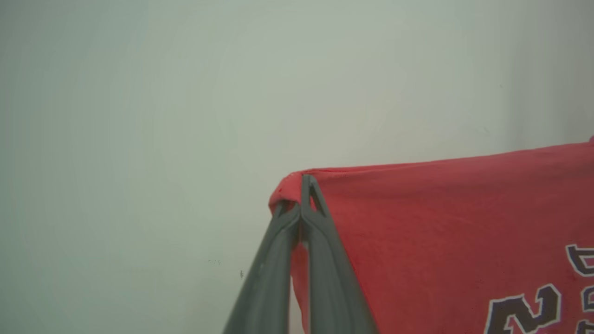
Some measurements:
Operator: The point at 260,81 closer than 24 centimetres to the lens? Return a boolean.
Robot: False
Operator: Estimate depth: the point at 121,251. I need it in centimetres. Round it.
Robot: Its depth is about 23 centimetres.
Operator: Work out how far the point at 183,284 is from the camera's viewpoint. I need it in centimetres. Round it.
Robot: The point at 183,284 sits about 26 centimetres away.
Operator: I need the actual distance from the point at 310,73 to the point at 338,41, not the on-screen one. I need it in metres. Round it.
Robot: About 0.11 metres apart.
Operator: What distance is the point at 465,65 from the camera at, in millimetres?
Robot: Close to 505 millimetres.
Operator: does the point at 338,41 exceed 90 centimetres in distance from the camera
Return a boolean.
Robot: False
